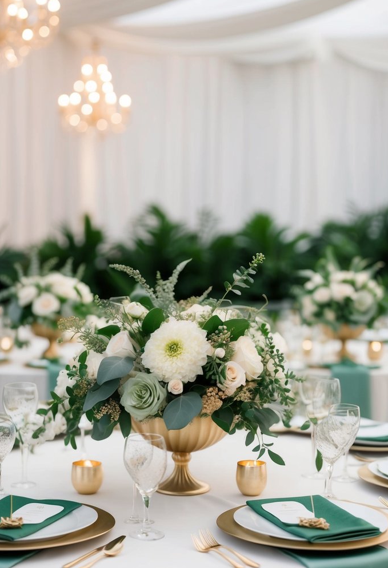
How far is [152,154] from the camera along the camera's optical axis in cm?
1065

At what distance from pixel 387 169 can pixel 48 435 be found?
9.43 m

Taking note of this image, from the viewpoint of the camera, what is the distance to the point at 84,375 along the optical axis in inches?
64.7

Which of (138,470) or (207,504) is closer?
(138,470)

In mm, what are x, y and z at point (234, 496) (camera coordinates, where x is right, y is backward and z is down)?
(94, -1704, 501)

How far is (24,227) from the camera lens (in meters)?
9.21

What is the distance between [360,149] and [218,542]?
9669 millimetres

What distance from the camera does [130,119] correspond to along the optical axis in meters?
10.5

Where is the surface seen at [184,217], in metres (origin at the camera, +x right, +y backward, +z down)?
(-0.13, -10.67, -0.96)

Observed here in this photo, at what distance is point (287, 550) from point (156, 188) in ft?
31.3

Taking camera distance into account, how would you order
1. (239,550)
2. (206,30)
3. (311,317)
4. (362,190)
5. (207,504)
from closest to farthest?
(239,550), (207,504), (311,317), (206,30), (362,190)

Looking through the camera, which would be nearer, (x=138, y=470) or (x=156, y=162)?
(x=138, y=470)

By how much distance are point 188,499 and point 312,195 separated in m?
9.28

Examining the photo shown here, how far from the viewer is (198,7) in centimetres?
877

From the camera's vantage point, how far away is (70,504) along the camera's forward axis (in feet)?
5.04

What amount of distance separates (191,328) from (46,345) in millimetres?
2552

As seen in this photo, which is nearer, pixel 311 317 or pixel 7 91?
pixel 311 317

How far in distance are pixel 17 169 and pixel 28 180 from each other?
0.26 m

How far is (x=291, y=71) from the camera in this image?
34.9ft

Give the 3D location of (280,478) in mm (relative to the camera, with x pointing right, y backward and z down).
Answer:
(222, -1854, 498)

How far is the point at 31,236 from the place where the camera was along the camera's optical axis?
9.32 m

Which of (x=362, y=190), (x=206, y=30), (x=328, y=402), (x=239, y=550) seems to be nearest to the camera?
(x=239, y=550)

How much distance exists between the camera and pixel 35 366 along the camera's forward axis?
3307 mm
